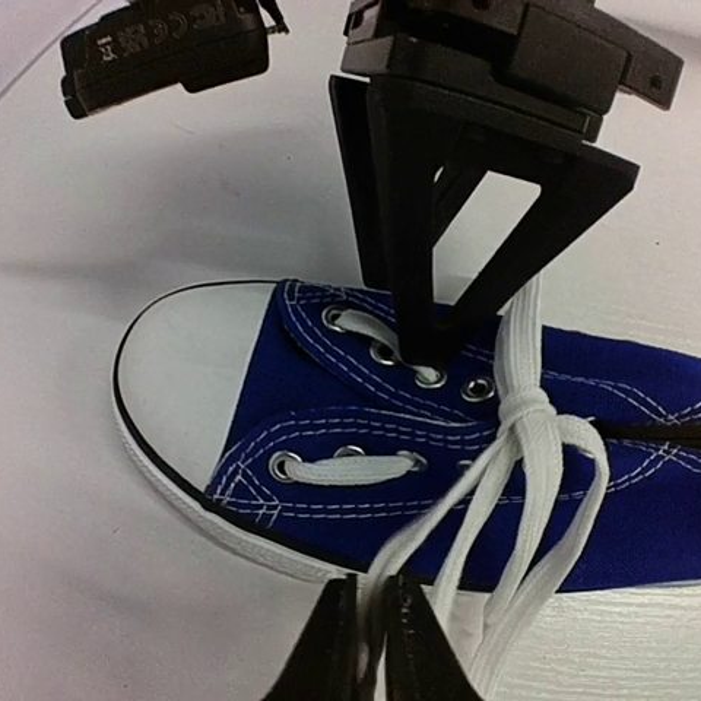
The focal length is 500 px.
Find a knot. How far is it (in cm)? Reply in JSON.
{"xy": [525, 402], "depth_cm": 11.7}
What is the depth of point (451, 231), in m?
0.211
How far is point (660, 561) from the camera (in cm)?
11.5
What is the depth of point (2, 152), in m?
0.271
